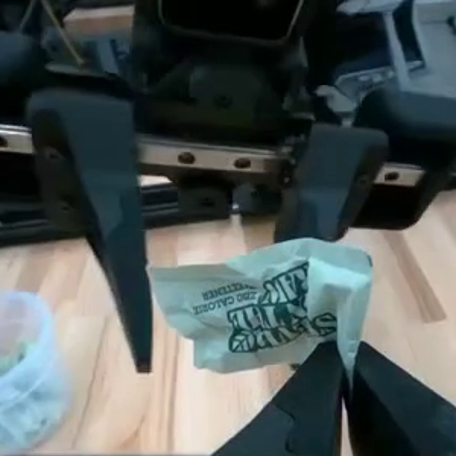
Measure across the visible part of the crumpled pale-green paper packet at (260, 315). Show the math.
True size ≈ 3.0 cm
Opposite edges: (259, 368), (262, 247)
Apparent size = sqrt((262 - 259)^2 + (368 - 247)^2) = 121 px
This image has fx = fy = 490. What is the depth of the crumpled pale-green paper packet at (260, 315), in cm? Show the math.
Distance = focal length * true size / apparent size = 490 * 3.0 / 121 = 12.1 cm
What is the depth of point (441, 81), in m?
3.201
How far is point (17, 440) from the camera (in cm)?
35.6
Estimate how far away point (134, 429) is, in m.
0.375
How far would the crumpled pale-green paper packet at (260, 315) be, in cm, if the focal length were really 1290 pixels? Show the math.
Distance = focal length * true size / apparent size = 1290 * 3.0 / 121 = 32.0 cm
